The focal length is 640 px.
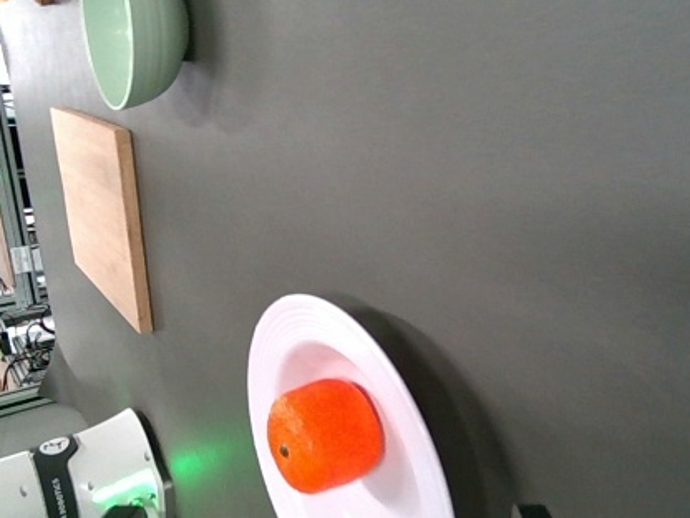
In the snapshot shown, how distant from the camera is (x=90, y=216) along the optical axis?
0.883 meters

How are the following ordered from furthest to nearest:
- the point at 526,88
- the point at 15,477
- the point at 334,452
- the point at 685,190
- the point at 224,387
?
the point at 15,477 → the point at 224,387 → the point at 334,452 → the point at 526,88 → the point at 685,190

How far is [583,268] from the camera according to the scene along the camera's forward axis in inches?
9.92

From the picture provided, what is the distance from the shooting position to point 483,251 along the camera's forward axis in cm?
29.6

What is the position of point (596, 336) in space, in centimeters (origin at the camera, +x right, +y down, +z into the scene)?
(10.0, 3.1, 25.1)

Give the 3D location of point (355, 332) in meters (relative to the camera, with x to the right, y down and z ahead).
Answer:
(0.006, 0.039, 0.335)

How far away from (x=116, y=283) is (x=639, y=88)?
28.56 inches

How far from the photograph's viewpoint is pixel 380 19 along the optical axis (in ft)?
1.084

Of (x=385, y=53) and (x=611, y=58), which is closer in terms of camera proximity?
(x=611, y=58)

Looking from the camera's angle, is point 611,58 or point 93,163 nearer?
point 611,58

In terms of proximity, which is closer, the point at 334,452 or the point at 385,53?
the point at 385,53

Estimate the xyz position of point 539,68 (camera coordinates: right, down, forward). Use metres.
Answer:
(0.077, -0.074, 0.255)

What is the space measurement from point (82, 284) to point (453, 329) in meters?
0.907

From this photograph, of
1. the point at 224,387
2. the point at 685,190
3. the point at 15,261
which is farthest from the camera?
the point at 15,261

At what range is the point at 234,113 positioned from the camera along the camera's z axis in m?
0.486

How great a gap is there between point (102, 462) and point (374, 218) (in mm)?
658

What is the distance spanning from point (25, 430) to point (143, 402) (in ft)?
2.033

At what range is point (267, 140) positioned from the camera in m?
0.451

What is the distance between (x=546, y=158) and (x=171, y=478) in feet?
2.421

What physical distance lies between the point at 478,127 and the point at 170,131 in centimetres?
39.2

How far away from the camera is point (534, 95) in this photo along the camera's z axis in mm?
259

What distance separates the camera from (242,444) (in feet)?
1.954

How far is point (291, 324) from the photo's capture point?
1.293ft
